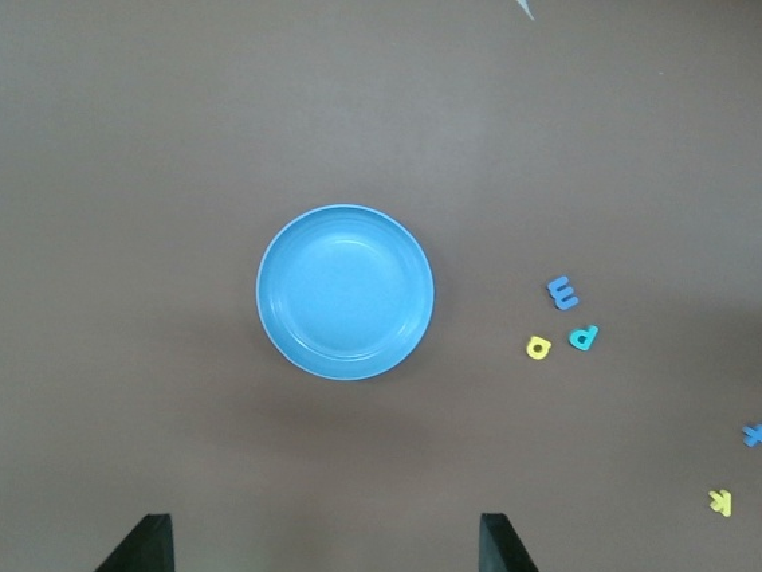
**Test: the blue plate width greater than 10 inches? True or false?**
false

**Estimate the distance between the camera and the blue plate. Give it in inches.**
23.5 inches

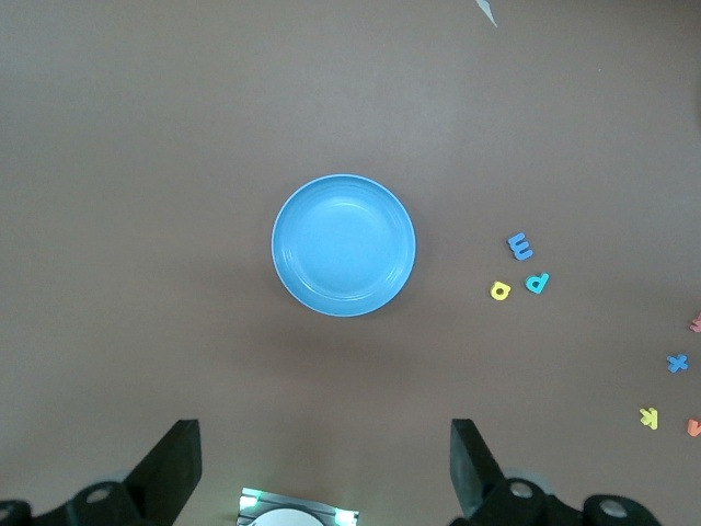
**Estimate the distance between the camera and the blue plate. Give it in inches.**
23.6 inches

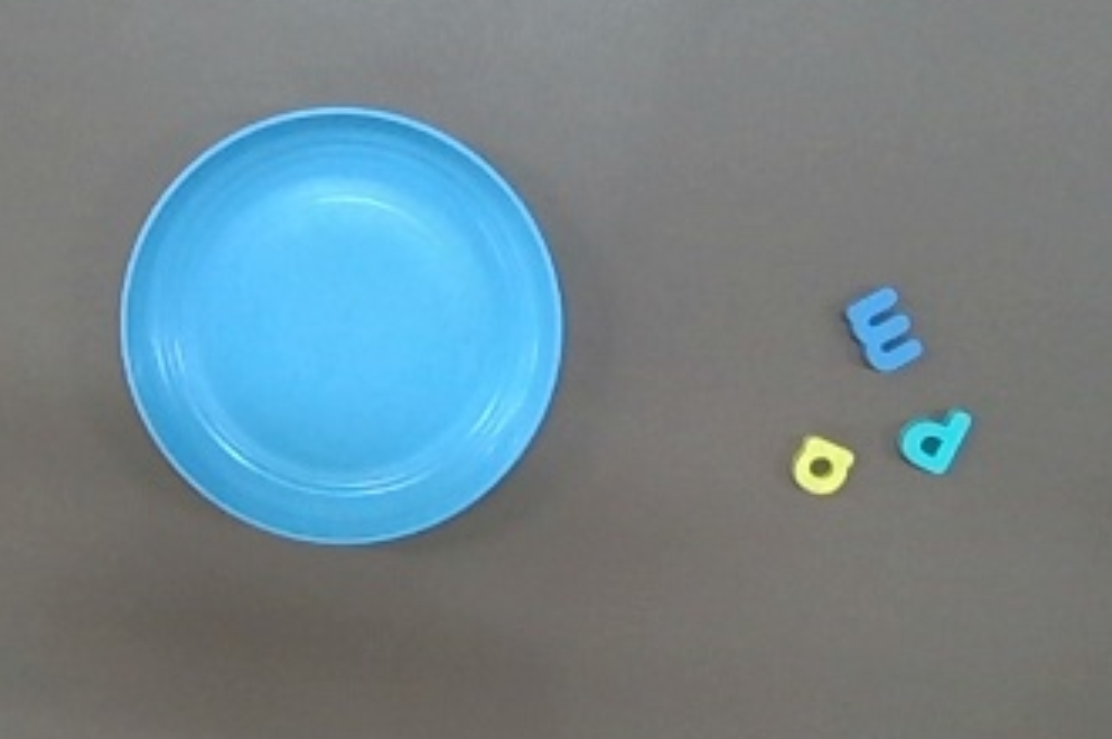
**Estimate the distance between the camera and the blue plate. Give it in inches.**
23.6 inches

